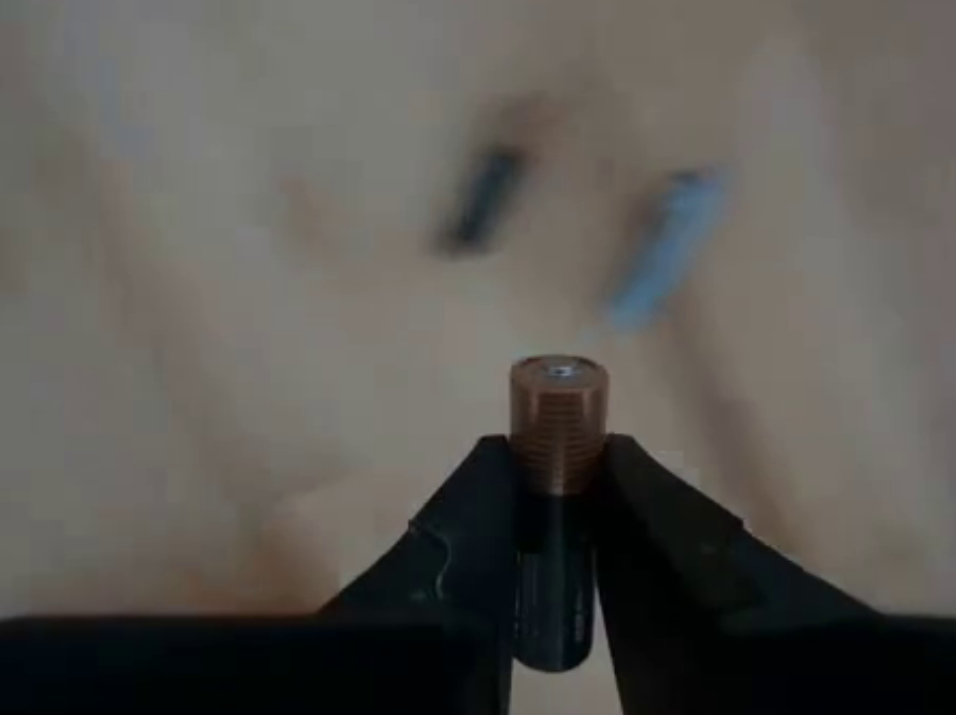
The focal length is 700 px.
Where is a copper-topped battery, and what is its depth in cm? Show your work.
Location: (559, 383)
Edges: (558, 355), (558, 494)
Span in the image = 494 - 355 = 139 px
Actual span ≈ 2.0 cm
Depth = focal length · actual span / span in the image = 700 · 2.0 / 139 = 10.1 cm
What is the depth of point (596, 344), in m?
0.20
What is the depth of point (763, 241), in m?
0.18
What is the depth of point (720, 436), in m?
0.20
